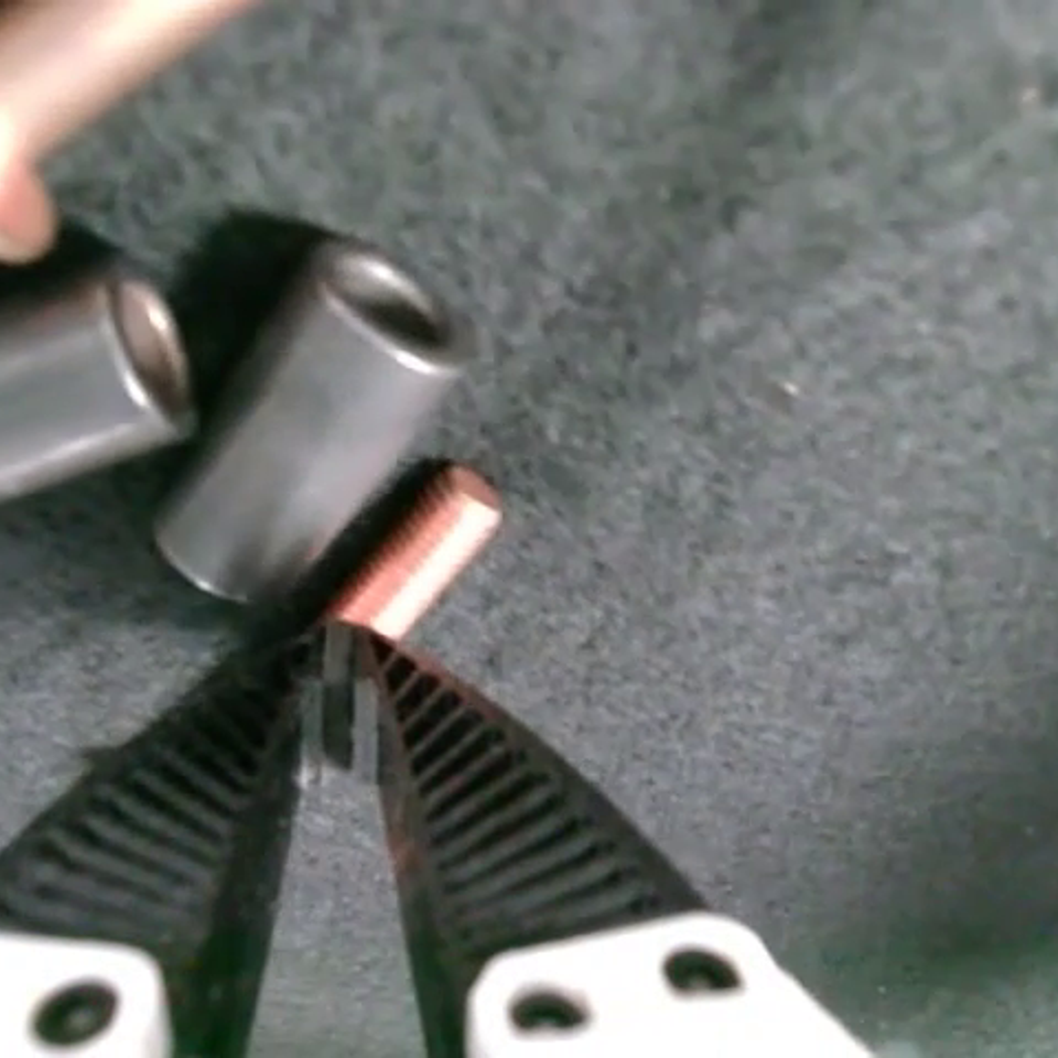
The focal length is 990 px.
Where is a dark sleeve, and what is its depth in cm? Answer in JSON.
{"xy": [305, 426], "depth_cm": 9.1}
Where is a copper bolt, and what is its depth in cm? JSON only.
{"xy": [422, 554], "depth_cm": 11.3}
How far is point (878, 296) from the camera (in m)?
0.098
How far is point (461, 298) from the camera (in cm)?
9.4
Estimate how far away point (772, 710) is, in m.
0.143
